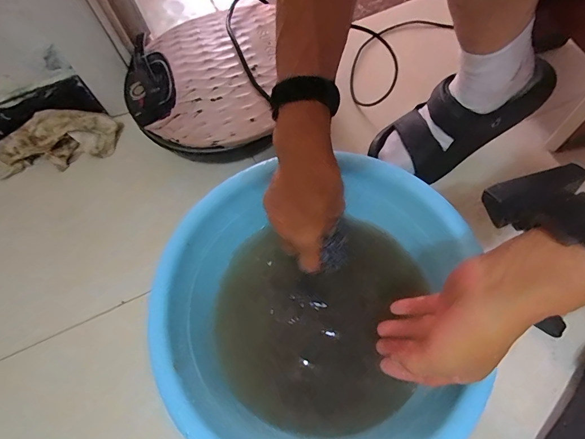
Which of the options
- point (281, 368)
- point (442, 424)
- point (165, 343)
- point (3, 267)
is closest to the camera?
point (442, 424)

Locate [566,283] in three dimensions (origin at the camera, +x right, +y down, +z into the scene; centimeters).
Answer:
(18.4, 4.3, 23.4)

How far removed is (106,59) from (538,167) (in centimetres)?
69.5

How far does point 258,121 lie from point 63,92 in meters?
0.31

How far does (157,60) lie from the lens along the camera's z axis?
0.54 metres

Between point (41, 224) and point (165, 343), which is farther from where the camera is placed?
point (41, 224)

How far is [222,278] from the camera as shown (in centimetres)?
43.5

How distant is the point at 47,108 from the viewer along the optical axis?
56.2 centimetres

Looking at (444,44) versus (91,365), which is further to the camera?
(444,44)

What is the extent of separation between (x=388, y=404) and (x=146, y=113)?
475mm

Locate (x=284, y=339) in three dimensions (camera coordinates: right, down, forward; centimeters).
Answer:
(-0.9, 14.2, 42.8)

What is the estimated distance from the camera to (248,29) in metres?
0.56

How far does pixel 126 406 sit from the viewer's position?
43.9 cm

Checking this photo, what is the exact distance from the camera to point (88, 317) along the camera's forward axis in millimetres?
490

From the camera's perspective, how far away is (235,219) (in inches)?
17.06

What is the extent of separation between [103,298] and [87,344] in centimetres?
5.9

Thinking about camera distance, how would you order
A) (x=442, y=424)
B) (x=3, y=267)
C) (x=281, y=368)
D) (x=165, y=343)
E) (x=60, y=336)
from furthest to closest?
(x=3, y=267) → (x=60, y=336) → (x=281, y=368) → (x=165, y=343) → (x=442, y=424)

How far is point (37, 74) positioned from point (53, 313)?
1.089ft

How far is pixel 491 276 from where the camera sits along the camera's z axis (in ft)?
0.84

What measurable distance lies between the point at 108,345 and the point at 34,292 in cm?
14.2

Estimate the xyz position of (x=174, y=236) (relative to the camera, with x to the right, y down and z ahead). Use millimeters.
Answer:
(-123, 18, 382)

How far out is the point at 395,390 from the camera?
0.41 meters

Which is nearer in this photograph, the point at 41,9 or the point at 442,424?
the point at 442,424
